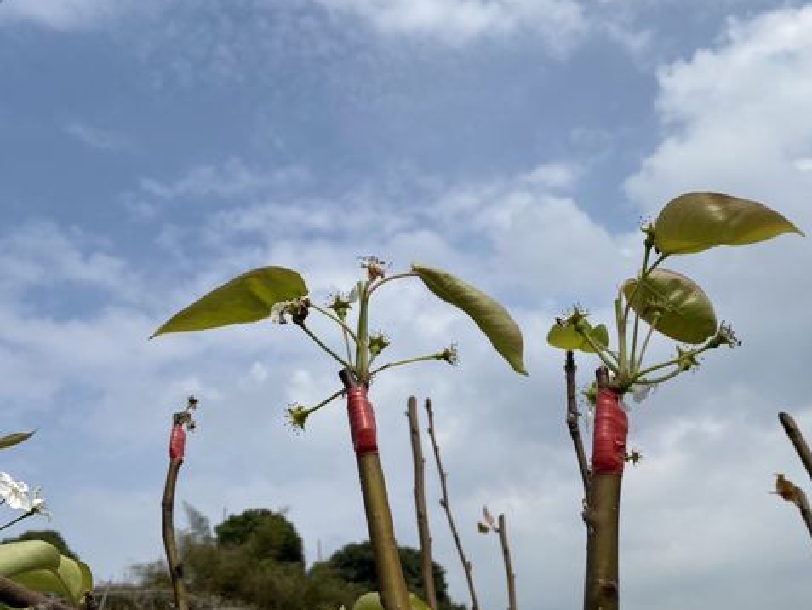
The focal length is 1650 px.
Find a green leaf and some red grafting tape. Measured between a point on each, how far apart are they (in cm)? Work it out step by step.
Green leaf: pixel (239, 300), depth ~ 83.8 cm
Red grafting tape: pixel (610, 433), depth ~ 77.6 cm
Offset across the image ~ 19.5 cm
Depth offset = 83.8 - 77.6 = 6.2 cm
Distance = sqrt(offset across the image**2 + depth offset**2) = sqrt(19.5**2 + 6.2**2) = 20.5 cm
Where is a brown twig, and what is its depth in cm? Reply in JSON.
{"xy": [574, 418], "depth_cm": 98.7}
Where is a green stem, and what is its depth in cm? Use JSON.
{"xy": [363, 334], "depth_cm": 83.3}
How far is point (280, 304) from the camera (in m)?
0.838
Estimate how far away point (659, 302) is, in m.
0.911
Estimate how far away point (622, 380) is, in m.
0.818
